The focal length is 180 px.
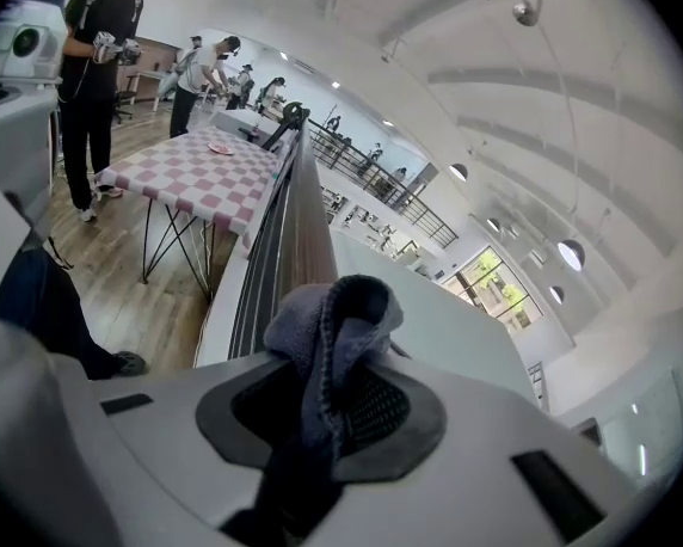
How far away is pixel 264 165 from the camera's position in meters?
0.977

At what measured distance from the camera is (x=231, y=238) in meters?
1.411

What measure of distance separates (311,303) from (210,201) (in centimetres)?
68.6

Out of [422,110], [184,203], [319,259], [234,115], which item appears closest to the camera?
[319,259]

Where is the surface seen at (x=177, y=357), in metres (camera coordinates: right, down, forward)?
(-0.841, 0.458, 0.689)

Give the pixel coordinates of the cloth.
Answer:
[331,330]

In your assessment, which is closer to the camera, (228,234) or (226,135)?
(226,135)

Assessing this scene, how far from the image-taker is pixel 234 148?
35.18 inches

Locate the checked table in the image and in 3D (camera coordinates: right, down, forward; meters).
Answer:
(192, 180), at (-0.579, -0.358, 0.523)

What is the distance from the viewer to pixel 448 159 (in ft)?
13.571

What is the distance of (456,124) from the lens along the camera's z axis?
3456 mm

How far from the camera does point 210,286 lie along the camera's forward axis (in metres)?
1.021

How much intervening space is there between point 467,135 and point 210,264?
19.429ft

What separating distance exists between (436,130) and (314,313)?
5712mm

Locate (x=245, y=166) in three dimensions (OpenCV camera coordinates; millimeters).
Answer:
(-533, -597, 833)

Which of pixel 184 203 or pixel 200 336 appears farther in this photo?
pixel 200 336

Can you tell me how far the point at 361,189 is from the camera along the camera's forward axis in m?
5.022

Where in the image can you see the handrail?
(305, 228)

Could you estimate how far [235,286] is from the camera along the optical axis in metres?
1.085

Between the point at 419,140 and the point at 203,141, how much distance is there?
16.593 feet
